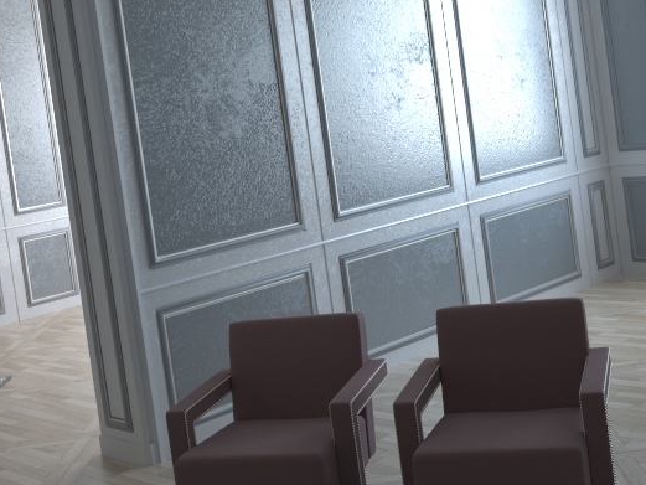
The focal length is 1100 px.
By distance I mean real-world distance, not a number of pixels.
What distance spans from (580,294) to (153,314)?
2.83 meters

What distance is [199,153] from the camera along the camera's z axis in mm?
4473

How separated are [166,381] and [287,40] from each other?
155cm

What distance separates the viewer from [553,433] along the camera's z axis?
2.97m

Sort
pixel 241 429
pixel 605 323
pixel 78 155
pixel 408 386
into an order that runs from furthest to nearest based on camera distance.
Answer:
pixel 605 323
pixel 78 155
pixel 241 429
pixel 408 386

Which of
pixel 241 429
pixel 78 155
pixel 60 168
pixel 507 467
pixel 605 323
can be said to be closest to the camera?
pixel 507 467

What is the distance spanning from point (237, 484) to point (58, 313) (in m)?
5.15

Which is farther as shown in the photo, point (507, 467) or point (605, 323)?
point (605, 323)

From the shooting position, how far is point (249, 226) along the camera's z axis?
15.3 feet

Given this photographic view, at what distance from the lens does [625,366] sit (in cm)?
473

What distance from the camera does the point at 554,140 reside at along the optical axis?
20.2 feet

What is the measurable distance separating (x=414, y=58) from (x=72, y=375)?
2.51 m

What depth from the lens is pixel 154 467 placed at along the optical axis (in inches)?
170

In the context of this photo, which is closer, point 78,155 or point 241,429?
point 241,429

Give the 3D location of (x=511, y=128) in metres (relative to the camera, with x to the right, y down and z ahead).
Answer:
(1.02, -0.61, 5.87)

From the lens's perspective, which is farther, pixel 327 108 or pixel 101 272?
pixel 327 108

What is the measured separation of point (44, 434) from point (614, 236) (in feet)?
11.4

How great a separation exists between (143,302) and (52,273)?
13.1 feet

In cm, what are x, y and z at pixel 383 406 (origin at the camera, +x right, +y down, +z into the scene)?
(25, 68, 467)

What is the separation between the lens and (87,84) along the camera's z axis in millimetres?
4168

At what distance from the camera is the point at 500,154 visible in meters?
5.81

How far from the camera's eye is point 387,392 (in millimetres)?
4859

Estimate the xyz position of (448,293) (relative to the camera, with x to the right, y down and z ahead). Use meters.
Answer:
(0.63, 0.25, 5.53)
